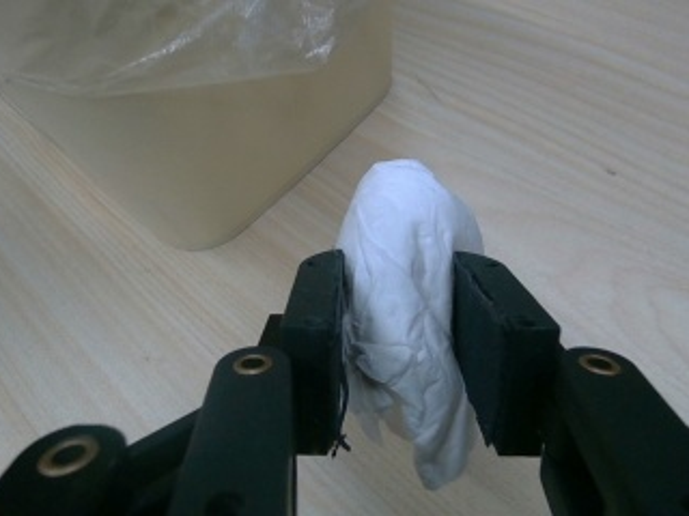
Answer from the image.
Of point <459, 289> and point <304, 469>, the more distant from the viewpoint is point <304, 469>.
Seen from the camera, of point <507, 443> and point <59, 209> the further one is point <59, 209>.
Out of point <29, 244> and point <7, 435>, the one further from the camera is point <29, 244>.
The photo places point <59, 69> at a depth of 0.112 metres.
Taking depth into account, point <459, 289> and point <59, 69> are 0.106 metres apart.
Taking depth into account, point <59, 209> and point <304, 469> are 0.165 metres apart.
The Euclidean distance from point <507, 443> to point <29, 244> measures 0.218 metres.
